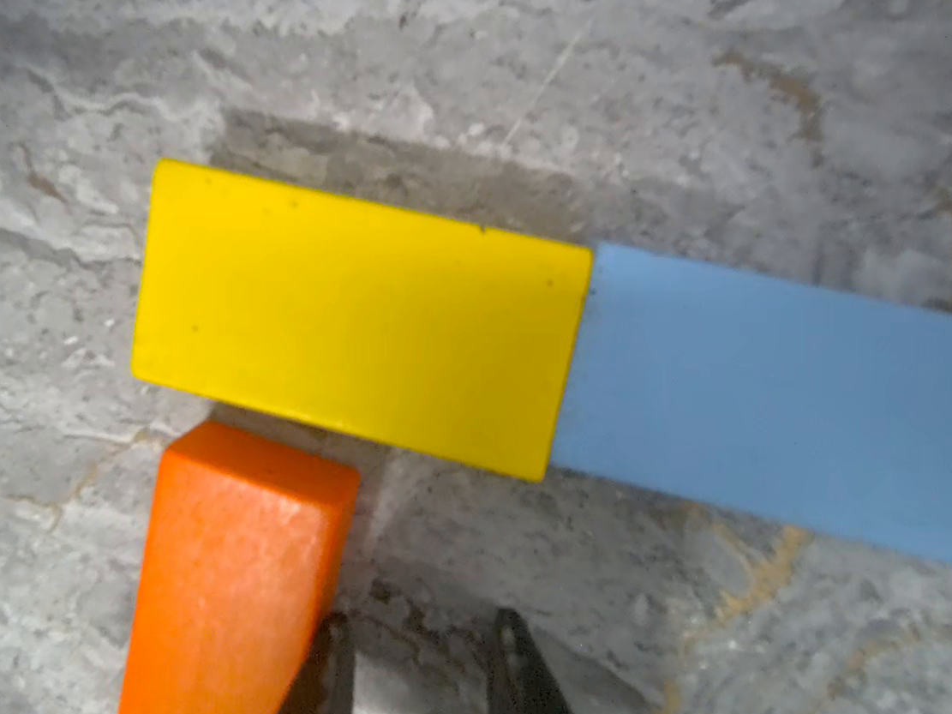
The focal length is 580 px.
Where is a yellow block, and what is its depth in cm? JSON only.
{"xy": [359, 321], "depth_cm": 7.4}
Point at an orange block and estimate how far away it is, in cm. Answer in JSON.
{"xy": [224, 615], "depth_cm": 8.5}
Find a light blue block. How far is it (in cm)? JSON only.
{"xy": [823, 411], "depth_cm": 6.8}
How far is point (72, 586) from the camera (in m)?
0.11
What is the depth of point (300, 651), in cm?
8.4
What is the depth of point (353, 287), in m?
0.07
